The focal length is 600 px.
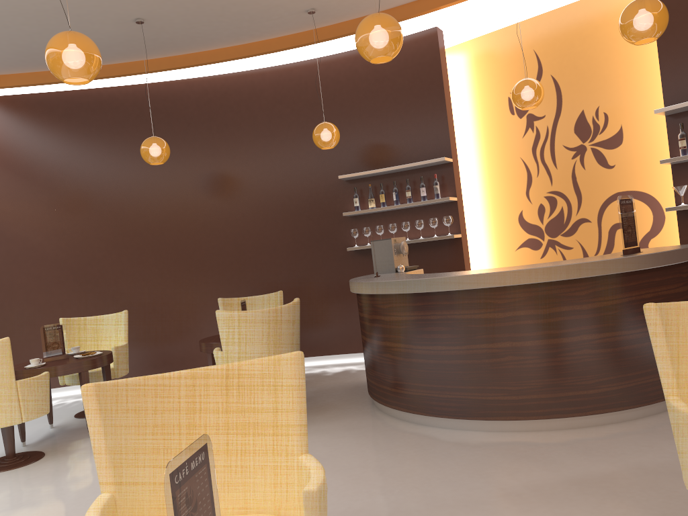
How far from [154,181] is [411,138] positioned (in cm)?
329

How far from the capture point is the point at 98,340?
6.56 m

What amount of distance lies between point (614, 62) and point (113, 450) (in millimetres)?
6334

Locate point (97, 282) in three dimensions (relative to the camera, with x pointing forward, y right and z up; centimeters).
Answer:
(753, -311, -31)

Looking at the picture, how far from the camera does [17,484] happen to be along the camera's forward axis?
13.7ft

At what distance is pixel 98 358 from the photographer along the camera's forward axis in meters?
5.34

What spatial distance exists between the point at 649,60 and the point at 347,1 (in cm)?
319

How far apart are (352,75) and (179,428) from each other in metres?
5.93

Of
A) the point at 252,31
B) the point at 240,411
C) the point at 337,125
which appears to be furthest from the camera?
the point at 337,125

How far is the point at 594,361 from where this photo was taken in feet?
12.9

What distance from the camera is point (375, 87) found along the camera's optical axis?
7176mm

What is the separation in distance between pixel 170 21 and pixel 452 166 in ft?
11.3

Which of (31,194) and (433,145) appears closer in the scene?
(433,145)

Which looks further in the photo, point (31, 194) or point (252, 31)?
point (31, 194)

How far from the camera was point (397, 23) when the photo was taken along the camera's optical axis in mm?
3598

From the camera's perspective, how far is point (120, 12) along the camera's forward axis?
19.5 feet

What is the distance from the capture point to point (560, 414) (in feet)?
12.9

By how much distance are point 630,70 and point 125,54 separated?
5668 mm

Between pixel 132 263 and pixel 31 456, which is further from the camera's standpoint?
pixel 132 263

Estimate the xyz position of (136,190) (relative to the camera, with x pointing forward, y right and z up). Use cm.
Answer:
(758, -264, 86)

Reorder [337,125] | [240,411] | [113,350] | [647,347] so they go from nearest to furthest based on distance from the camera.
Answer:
[240,411], [647,347], [113,350], [337,125]

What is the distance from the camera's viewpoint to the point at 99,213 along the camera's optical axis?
754 centimetres

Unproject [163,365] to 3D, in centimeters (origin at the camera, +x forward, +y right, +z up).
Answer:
(760, -230, -137)
